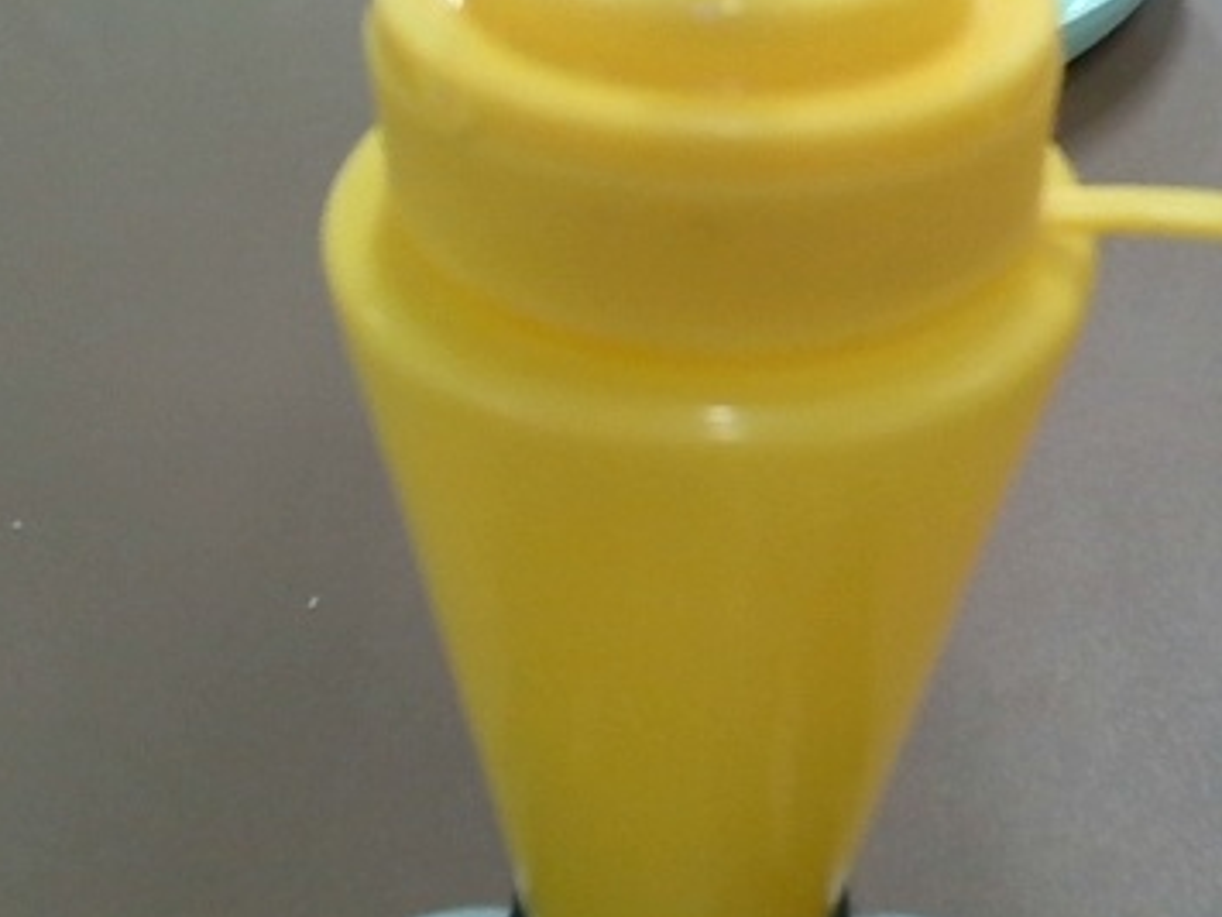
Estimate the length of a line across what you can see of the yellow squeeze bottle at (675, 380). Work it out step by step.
Actual size ≈ 4.4 cm
Edge pixels: (387, 455), (1088, 273)
Apparent size = √((1088 - 387)² + (455 - 273)²) = 724 px
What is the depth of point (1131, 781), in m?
0.198
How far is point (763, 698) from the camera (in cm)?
8.1
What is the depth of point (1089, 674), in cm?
21.2
